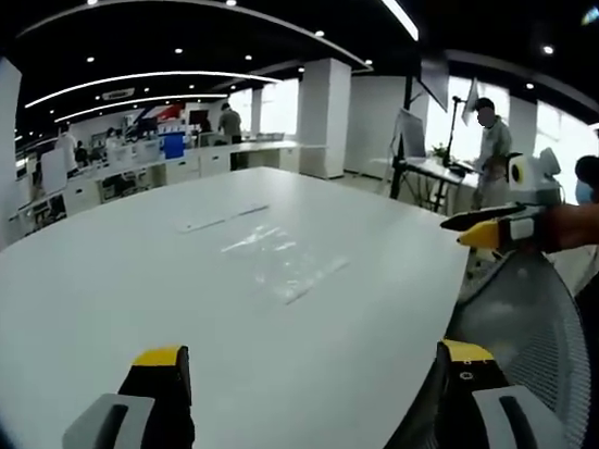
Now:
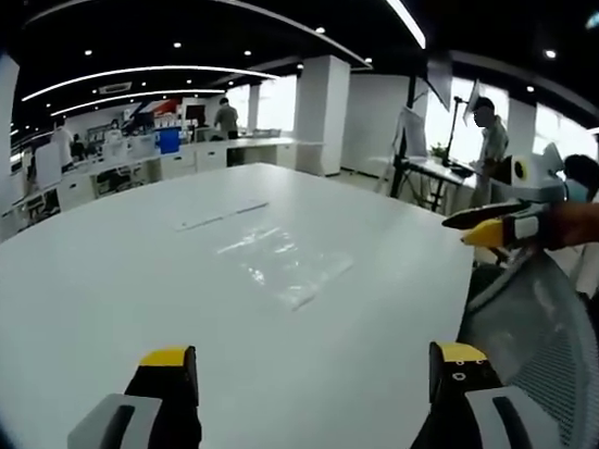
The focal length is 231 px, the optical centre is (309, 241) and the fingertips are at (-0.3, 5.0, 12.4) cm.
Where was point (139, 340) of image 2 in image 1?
[136, 341]
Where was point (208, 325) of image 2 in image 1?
[205, 325]
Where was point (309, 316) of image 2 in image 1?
[306, 315]
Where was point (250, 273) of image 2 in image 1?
[249, 273]
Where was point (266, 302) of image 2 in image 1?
[264, 302]
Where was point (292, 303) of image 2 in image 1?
[288, 299]
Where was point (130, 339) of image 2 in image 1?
[128, 340]
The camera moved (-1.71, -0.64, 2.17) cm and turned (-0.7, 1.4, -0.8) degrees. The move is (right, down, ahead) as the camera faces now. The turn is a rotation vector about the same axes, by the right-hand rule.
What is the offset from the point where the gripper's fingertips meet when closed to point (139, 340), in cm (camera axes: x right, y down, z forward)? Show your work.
Match in image 1: (136, 341)
Lens distortion: too large to triangulate
Depth by eye ≈ 21.6 cm
Right of the camera ≈ -21.7 cm
Down from the camera ≈ 12.7 cm
Offset = (right, down, depth) − fingertips = (-21.7, 12.7, 21.6) − (-0.3, 5.0, 12.4) = (-21.4, 7.7, 9.2) cm
Would closing now pinch that exact spot? no
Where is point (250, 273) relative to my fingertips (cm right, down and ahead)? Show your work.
Match in image 1: (249, 273)
Lens distortion: small
With the camera's turn undone = (249, 273) rotated by (0.7, -1.4, 0.8) degrees = (243, 269)
Disparity in x = 243 − 250 = -7 px, too small to triangulate
Depth by eye ≈ 37.3 cm
Right of the camera ≈ -9.7 cm
Down from the camera ≈ 5.3 cm
Offset = (right, down, depth) − fingertips = (-9.7, 5.3, 37.3) − (-0.3, 5.0, 12.4) = (-9.4, 0.3, 24.9) cm
Would closing now pinch that exact spot? no
